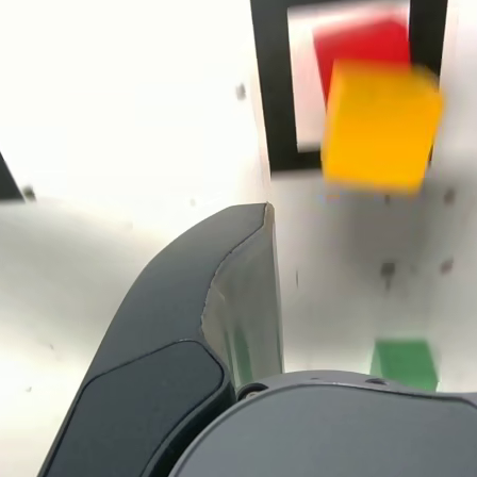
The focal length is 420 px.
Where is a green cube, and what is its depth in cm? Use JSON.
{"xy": [405, 364], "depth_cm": 32.0}
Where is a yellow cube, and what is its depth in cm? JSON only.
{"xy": [380, 125], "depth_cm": 17.1}
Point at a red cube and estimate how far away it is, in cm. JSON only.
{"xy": [357, 46], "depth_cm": 18.6}
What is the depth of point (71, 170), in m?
0.266
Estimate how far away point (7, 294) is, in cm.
33.0
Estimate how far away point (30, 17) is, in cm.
21.8
